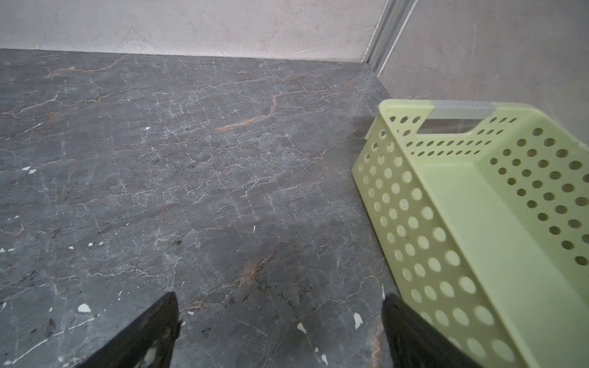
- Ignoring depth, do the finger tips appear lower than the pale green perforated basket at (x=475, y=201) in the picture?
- yes
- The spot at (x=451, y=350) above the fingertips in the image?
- no
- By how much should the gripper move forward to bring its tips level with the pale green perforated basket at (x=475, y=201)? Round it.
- 15 cm
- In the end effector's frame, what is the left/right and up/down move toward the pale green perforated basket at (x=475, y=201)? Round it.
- 24 cm to the right, 4 cm down
